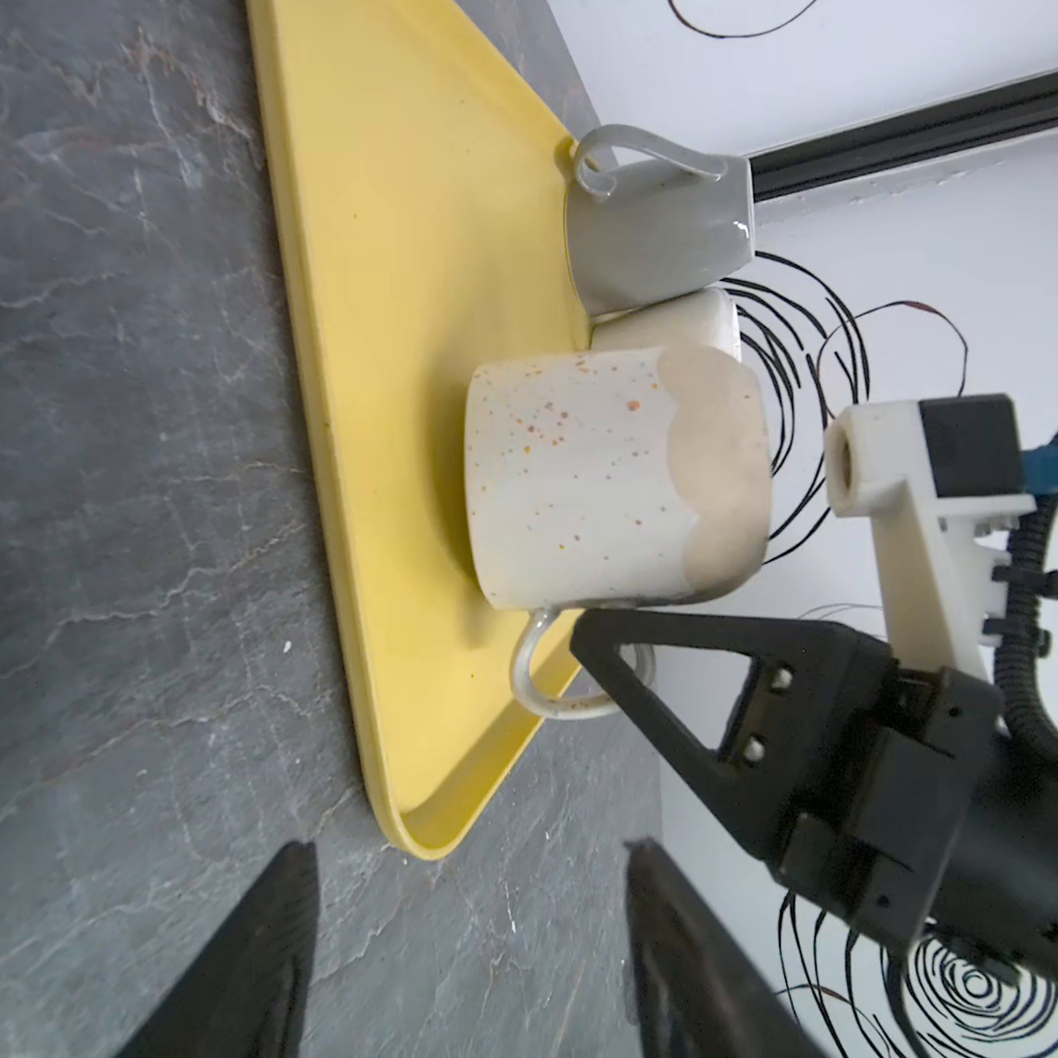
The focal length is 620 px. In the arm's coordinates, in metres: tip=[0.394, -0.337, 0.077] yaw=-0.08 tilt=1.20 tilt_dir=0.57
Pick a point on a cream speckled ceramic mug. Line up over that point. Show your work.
Cream speckled ceramic mug: at (610, 484)
Spot straight below the gripper: (150, 808)
Gap right in the image: about 0.106 m
Gap up in the image: about 0.073 m
Image right, in the arm's axes = (cos(yaw), sin(yaw)) = (cos(-0.08), sin(-0.08)) = (0.997, -0.080)
Image up, in the arm's axes = (-sin(yaw), cos(yaw)) = (0.080, 0.997)
Move = gap right * image right + gap up * image up = 0.106 * (0.997, -0.080) + 0.073 * (0.080, 0.997) = (0.112, 0.064) m
New position = tip + move = (0.394, -0.337) + (0.112, 0.064) = (0.506, -0.273) m
Distance to move = sqrt(0.112^2 + 0.064^2) = 0.129 m
Lined up before moving (within 0.02 m)? 0.129 >= 0.02, so no
